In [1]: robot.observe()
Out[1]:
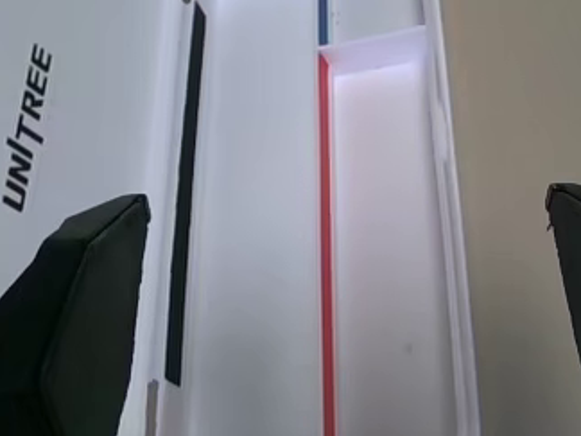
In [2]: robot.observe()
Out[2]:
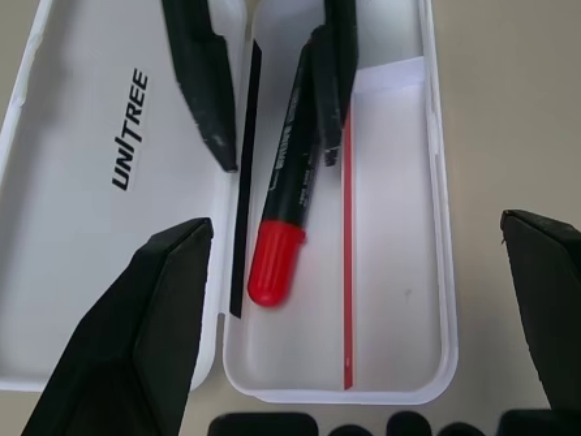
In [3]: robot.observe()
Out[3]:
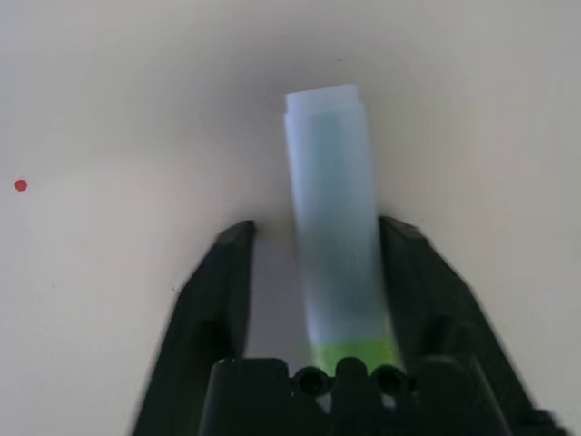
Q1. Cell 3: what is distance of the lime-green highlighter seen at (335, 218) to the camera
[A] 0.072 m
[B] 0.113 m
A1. B

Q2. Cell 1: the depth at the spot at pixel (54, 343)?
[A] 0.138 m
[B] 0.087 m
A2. B

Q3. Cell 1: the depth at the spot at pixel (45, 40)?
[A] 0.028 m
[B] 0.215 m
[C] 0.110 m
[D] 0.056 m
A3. B

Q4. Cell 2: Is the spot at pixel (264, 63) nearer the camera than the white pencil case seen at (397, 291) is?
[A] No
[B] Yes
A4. A

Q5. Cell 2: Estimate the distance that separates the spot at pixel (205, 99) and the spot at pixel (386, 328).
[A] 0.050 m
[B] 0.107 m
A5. B

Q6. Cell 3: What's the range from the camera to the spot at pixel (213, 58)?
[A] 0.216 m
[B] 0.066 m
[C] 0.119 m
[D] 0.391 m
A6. C

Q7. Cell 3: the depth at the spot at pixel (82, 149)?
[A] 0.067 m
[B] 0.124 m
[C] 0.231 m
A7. B

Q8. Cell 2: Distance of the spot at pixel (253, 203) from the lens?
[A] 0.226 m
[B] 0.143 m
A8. A

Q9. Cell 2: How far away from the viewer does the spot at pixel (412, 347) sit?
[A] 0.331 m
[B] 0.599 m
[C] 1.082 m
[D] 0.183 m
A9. D

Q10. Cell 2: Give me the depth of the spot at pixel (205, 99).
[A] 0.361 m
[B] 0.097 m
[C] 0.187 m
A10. C

